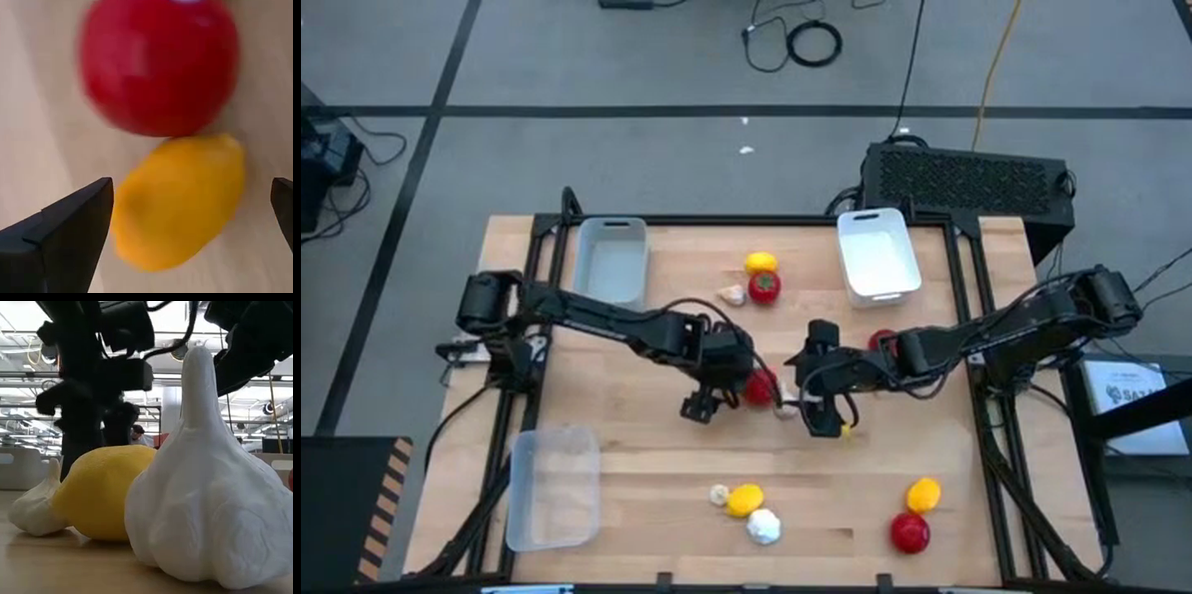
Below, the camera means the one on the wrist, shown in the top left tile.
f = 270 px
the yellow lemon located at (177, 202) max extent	71 millimeters
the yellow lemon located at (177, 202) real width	43 millimeters
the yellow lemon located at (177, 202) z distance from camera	101 millimeters
